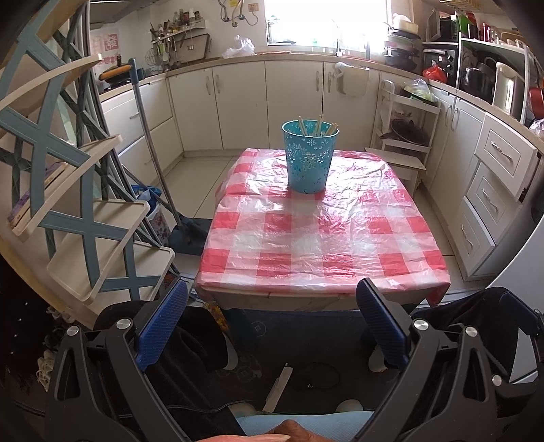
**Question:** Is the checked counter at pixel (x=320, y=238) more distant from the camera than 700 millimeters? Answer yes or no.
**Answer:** No.

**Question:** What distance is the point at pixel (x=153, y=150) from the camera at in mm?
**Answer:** 566

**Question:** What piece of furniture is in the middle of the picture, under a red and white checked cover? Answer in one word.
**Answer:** Table

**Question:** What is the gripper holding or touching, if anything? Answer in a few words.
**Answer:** Nothing

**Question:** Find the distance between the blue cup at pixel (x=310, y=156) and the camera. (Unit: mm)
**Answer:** 442

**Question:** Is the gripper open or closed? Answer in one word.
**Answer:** Open

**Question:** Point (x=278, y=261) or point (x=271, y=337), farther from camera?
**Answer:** point (x=271, y=337)

